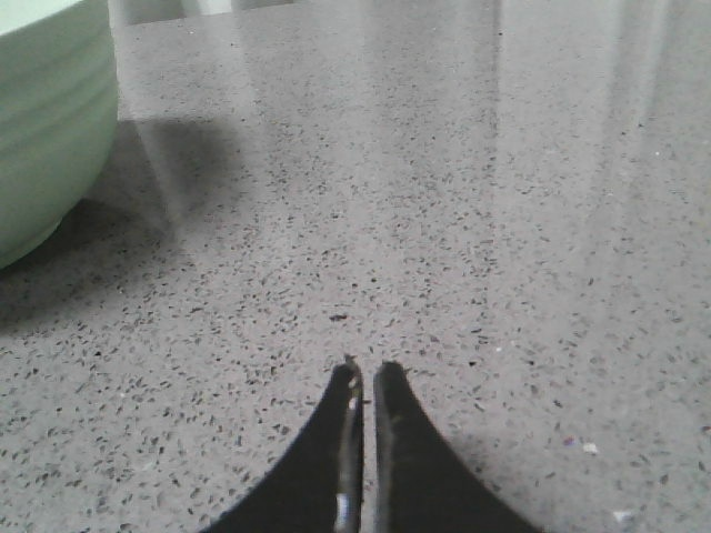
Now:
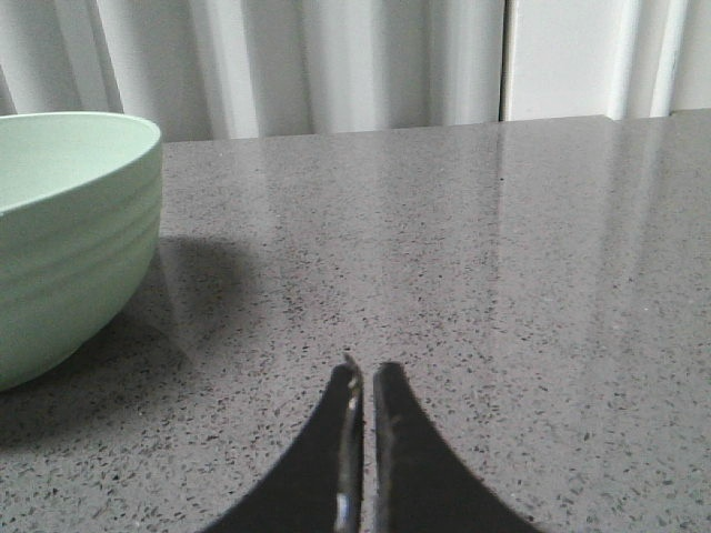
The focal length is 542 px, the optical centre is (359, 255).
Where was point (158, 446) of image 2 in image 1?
[140, 322]
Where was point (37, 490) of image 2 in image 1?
[17, 371]
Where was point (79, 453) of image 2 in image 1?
[58, 333]
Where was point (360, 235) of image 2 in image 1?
[346, 103]
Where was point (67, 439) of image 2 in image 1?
[45, 321]
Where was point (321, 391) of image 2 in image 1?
[309, 258]
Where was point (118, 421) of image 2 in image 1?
[97, 300]
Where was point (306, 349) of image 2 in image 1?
[291, 219]
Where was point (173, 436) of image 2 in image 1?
[156, 311]
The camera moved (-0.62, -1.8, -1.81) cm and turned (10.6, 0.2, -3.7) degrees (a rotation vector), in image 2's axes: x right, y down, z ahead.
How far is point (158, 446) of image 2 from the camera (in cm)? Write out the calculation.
In image 1: (140, 322)
Lens distortion: small
Without the rotation = (140, 322) rotated by (-10.6, -0.2, 3.7) degrees = (122, 412)
Shift in x = 122 - 158 = -36 px
Pixels from centre = 122 - 359 = -237 px
Depth = (focal length * move right - pixels from centre * move ahead) / shift = (542 * (-0.62) - (-237) * (-1.81)) / (-36) = (-336.04 - 428.97) / (-36) = -765.01 / (-36) = 21.3 cm
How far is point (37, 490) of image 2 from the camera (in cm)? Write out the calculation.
In image 1: (17, 371)
Lens distortion: small
Without the rotation = (17, 371) rotated by (-10.6, -0.2, 3.7) degrees = (-15, 457)
Shift in x = -15 - 37 = -52 px
Pixels from centre = -15 - 359 = -374 px
Depth = (focal length * move right - pixels from centre * move ahead) / shift = (542 * (-0.62) - (-374) * (-1.81)) / (-52) = (-336.04 - 676.94) / (-52) = -1012.98 / (-52) = 19.5 cm
